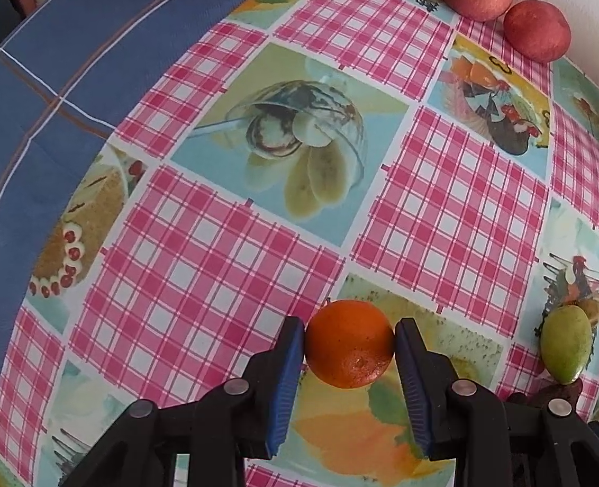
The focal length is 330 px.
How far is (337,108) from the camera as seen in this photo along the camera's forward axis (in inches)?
7.75

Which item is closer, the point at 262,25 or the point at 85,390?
the point at 85,390

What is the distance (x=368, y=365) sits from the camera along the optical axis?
10.9cm

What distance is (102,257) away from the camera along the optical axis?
163 mm

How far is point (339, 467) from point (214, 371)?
0.085 meters

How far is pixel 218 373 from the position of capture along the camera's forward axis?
15.5 centimetres

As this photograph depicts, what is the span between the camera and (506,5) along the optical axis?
8.32 inches

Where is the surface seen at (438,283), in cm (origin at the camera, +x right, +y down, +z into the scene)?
(8.1, 2.4, 17.6)

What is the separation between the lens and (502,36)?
25.0cm

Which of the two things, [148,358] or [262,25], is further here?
[262,25]

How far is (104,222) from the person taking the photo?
0.552 ft

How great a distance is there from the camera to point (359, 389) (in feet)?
0.520

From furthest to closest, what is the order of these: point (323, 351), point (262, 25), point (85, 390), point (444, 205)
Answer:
point (262, 25) > point (444, 205) > point (85, 390) > point (323, 351)

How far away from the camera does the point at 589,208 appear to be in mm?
196

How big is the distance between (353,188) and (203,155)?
3.58 inches

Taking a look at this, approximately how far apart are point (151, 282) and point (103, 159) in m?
0.088

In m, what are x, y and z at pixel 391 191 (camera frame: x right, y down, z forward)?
(0.055, -0.031, 0.186)

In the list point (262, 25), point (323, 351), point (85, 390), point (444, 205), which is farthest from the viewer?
point (262, 25)

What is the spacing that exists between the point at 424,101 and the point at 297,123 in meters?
0.094

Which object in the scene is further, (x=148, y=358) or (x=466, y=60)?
(x=466, y=60)

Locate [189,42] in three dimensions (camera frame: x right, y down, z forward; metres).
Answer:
(-0.090, -0.151, 0.204)

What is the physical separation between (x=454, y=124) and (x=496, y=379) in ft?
0.582

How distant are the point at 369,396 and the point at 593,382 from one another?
202 millimetres
